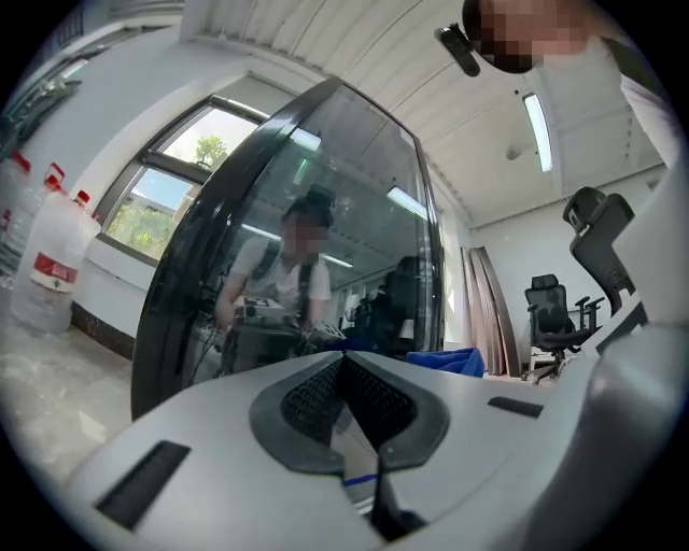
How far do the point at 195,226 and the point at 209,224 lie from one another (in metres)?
0.01

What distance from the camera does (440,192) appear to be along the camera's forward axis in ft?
7.61

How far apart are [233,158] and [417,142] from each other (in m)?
0.60

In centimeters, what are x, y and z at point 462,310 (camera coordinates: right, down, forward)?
(167.5, 52.8, 194.2)

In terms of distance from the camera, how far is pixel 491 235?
8.687ft

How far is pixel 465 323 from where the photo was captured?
189.3 cm

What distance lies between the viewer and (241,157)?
14.2 centimetres

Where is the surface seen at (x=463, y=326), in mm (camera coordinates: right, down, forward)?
(1648, 735, 1858)

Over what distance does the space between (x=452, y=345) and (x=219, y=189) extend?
7.351 feet

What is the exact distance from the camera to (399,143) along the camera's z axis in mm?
388

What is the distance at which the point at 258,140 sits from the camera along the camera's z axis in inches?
6.17

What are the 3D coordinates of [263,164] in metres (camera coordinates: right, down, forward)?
(-0.093, -0.128, 0.160)

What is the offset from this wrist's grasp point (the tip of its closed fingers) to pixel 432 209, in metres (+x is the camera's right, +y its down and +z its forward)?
(0.207, -0.206, 0.237)

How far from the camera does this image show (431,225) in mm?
330

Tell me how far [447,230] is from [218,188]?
312.1cm

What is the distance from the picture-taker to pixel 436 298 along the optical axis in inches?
10.86

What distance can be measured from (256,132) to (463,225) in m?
3.68

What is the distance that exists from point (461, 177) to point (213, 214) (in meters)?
3.42

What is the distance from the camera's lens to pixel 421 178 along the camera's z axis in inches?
14.90
